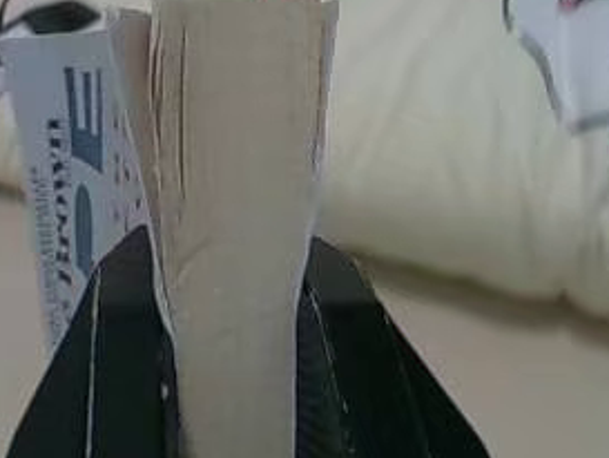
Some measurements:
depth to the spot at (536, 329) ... 389 millimetres
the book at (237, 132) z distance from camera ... 87 millimetres
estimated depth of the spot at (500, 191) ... 351 millimetres
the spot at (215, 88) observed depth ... 87 millimetres
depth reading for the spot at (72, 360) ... 78 millimetres
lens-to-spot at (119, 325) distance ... 82 millimetres
